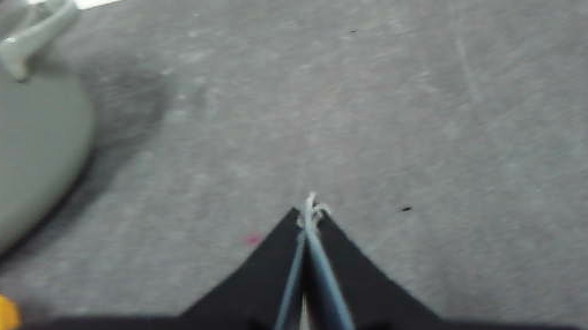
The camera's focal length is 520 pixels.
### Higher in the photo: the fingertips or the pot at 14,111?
the pot at 14,111

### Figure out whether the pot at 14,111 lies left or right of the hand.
left

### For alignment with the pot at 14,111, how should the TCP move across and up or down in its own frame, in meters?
0.176 m to the left, 0.036 m down

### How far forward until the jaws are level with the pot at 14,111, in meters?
roughly 0.186 m

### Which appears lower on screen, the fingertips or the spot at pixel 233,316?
the spot at pixel 233,316

